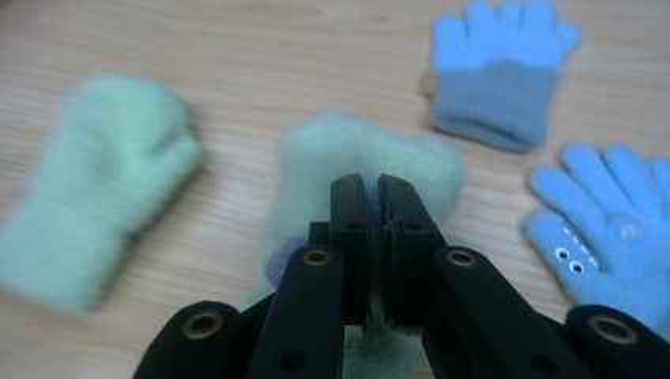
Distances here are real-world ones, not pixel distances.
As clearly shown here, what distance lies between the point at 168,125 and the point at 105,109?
0.105 feet

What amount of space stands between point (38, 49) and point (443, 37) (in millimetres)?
269

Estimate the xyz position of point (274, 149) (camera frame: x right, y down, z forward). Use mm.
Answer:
(-32, -21, 185)

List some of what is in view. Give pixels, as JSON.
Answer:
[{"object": "held green mitten", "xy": [372, 163]}]

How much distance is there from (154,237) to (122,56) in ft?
0.458

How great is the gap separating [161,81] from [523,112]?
0.209 meters

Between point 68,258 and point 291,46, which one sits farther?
point 291,46

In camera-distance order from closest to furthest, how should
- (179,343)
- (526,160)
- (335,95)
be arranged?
(179,343) < (526,160) < (335,95)

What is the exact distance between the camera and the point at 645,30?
22.7 cm

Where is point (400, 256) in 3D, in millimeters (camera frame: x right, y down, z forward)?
(14, 15, 75)

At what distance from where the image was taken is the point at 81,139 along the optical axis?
0.158 m

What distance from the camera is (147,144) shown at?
0.162m

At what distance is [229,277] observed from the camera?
0.496 ft

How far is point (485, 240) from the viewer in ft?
0.514

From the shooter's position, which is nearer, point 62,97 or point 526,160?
point 526,160

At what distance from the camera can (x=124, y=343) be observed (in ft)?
0.455

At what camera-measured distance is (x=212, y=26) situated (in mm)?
239

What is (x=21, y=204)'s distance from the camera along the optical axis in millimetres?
156
